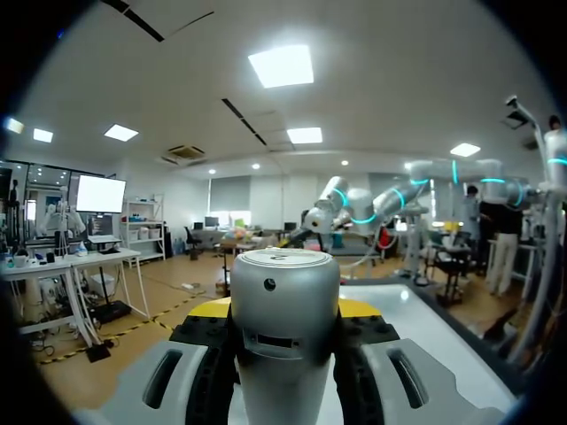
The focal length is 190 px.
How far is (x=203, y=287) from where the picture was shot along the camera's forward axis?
261.1cm

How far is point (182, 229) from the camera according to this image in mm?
5143

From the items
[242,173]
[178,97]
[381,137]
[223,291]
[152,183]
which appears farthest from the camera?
[242,173]

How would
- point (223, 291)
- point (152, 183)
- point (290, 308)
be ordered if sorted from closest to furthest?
point (290, 308)
point (223, 291)
point (152, 183)

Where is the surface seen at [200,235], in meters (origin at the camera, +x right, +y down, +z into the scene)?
(-2.808, 0.513, 5.577)

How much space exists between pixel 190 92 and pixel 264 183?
387.8cm

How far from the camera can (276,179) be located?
5468mm

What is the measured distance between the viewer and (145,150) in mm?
3055

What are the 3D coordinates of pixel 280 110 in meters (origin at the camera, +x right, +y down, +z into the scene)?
(-0.110, -1.589, 2.408)

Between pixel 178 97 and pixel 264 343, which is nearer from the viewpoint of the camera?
pixel 264 343

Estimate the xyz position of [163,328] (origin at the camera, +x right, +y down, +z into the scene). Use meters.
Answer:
(-1.214, 1.072, 1.296)

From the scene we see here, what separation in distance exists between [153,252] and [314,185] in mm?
4862

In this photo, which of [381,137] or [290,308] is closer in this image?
[290,308]

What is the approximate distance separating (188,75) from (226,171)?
3790 mm

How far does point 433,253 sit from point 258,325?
10.003ft

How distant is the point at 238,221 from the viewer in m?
2.539

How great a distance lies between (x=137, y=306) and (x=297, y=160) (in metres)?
4.365

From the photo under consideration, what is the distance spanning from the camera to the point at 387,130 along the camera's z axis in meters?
2.752

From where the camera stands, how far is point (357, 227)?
2.322 feet

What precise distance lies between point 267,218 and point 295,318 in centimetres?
544.5

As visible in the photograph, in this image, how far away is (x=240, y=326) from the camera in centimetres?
7.5

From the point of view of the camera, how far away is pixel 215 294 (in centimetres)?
239.9

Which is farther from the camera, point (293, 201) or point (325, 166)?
point (293, 201)
